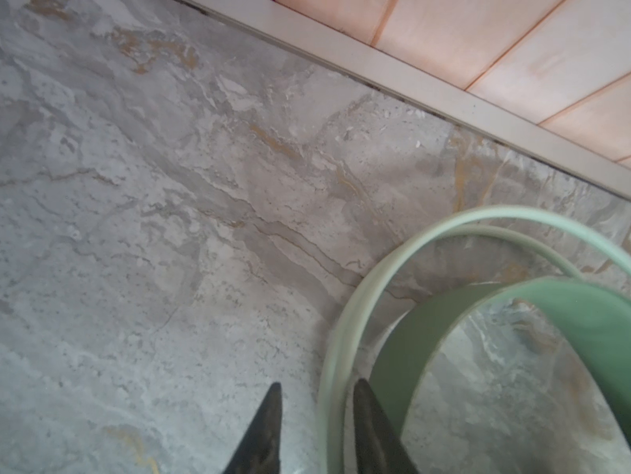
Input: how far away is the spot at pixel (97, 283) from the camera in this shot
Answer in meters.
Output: Roughly 0.11 meters.
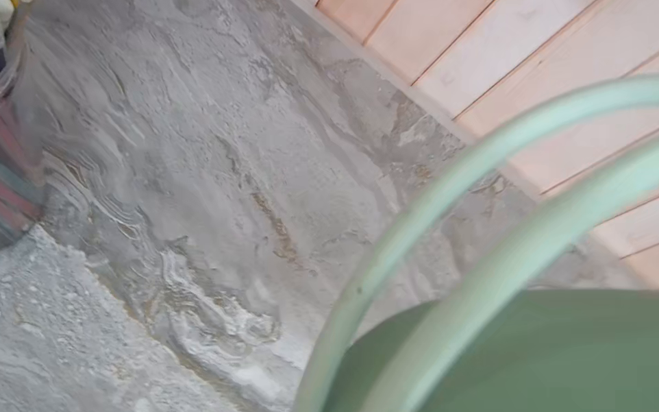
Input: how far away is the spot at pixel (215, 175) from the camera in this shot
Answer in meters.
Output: Roughly 0.37 meters.
